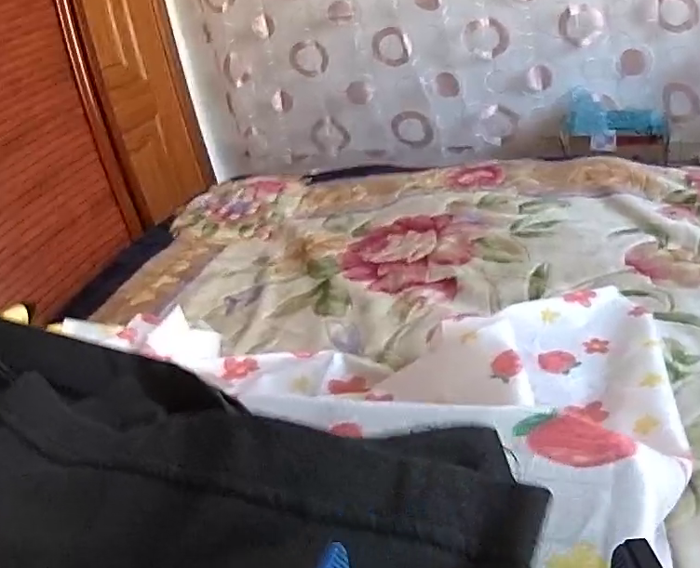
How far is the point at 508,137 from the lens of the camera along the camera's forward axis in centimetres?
185.1

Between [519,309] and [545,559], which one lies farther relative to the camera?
[519,309]

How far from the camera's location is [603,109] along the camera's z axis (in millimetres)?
1600

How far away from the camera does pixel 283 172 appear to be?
229.1 cm

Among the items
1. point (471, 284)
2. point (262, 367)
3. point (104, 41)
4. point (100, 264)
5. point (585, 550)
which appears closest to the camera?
point (585, 550)

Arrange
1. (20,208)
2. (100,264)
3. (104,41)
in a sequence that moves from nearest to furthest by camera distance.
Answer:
(20,208) < (100,264) < (104,41)

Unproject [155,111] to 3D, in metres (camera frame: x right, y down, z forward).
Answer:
(-0.779, -0.700, 2.115)

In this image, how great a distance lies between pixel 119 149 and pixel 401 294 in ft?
2.966

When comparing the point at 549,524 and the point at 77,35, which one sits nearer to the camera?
the point at 549,524

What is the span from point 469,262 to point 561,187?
1.058 ft

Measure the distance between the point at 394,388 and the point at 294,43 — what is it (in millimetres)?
1738

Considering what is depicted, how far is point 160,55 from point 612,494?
91.63 inches

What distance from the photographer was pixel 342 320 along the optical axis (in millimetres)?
855

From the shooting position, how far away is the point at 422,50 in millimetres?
1823

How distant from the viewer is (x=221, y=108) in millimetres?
2253

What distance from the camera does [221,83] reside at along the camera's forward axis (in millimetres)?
2182

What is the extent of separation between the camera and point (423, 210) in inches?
44.71

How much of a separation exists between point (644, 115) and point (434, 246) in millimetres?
1017

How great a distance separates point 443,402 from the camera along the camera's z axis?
510 mm

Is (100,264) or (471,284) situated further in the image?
(100,264)

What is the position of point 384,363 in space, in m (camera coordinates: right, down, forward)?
(0.045, 0.103, 0.738)

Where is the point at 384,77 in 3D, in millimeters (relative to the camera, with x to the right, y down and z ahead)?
(91, -725, 1923)

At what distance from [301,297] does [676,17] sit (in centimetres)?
140.3
